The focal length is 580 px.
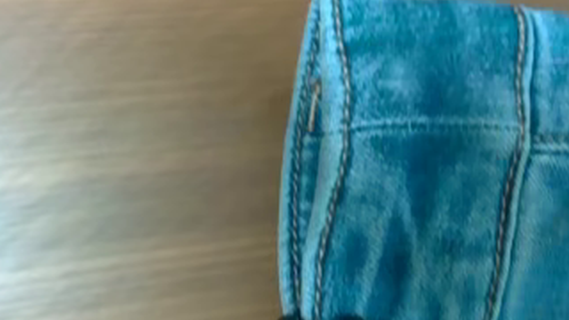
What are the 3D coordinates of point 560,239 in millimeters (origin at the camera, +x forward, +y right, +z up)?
(134, 66, -19)

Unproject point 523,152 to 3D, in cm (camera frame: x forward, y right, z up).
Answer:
(13.4, 5.7, 0.2)

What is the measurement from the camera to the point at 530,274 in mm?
132

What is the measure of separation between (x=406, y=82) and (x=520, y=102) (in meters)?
0.029

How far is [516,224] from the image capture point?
0.133 meters

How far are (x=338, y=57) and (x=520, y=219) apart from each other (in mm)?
57

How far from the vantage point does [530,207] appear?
5.26 inches

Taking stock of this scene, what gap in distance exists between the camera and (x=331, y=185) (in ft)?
0.418

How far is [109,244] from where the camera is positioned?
5.12 inches

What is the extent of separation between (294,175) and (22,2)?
71mm

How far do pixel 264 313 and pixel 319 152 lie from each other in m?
0.039

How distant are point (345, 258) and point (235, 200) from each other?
2.9 cm

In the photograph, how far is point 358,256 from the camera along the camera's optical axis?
0.127m

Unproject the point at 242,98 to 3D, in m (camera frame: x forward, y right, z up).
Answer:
(0.136, -0.010, 0.014)

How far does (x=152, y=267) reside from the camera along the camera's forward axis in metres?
0.131

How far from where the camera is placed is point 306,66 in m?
0.134

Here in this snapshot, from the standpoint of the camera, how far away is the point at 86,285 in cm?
12.9
